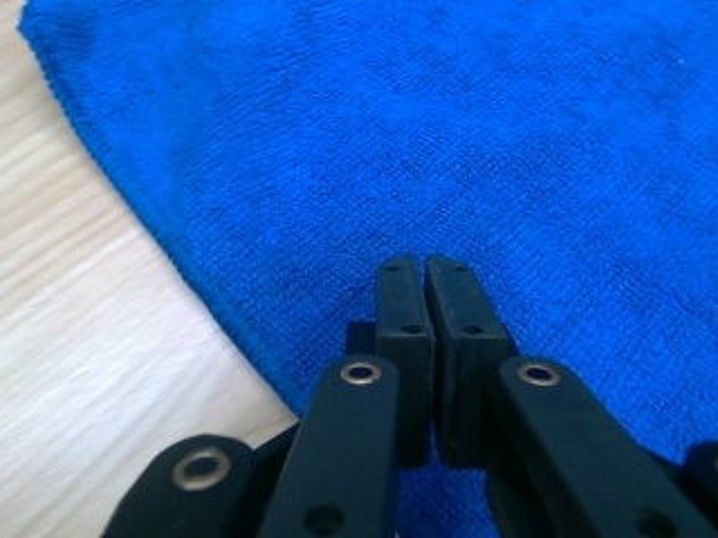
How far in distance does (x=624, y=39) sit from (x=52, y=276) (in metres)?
0.203

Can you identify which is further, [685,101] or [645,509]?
[685,101]

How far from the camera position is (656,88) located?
16.8 cm

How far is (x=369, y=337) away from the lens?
88 mm

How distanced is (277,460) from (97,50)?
134 millimetres

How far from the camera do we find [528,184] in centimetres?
14.0

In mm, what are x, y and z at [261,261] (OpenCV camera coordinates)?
(-23, -2, 116)

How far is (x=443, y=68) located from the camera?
6.34 inches

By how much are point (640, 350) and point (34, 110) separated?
17.7cm

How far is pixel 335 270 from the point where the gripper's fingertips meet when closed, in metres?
0.021

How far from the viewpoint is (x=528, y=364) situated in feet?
0.237

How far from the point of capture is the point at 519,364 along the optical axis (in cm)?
7.2

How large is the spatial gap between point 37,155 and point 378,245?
0.100 meters

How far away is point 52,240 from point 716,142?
20.7cm

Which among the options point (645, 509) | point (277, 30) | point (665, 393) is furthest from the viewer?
point (277, 30)

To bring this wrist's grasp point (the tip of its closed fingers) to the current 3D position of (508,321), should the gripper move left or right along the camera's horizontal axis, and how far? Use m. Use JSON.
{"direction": "right", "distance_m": 0.023}

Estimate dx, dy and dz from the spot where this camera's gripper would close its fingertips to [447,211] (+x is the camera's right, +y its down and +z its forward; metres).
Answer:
(0.011, -0.022, 0.021)

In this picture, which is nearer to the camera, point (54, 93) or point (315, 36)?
point (54, 93)

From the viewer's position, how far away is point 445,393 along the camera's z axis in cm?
8.1

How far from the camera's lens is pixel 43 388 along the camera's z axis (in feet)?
0.373

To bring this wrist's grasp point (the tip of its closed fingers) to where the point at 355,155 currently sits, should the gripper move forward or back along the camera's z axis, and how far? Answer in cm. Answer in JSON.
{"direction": "forward", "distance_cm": 2.3}

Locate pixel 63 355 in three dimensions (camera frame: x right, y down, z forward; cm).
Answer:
(-7.0, 2.1, 11.7)

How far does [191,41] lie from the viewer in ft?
0.487

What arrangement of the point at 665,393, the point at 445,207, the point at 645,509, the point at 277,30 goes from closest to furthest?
the point at 645,509 → the point at 665,393 → the point at 445,207 → the point at 277,30

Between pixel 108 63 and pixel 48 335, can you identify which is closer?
pixel 48 335

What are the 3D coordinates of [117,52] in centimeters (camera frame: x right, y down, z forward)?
(-7.1, -6.4, 14.3)

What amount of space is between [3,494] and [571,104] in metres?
0.189
